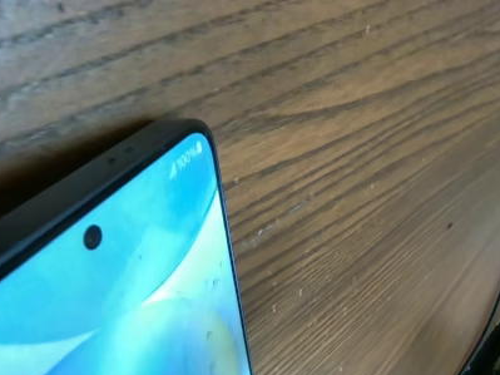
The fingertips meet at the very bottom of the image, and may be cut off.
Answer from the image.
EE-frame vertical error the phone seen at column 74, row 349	0.030 meters up.
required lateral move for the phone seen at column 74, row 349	Left.
